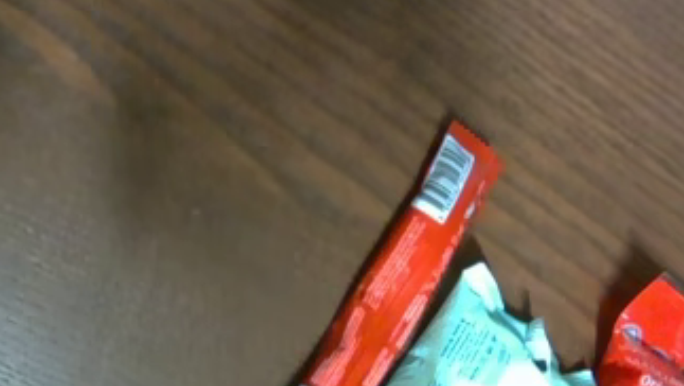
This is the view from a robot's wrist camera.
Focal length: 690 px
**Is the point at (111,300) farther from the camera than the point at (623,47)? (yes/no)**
No

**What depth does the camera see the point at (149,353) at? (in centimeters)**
24.9 cm

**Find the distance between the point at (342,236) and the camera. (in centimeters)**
27.7 cm

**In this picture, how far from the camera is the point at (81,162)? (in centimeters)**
24.4 cm

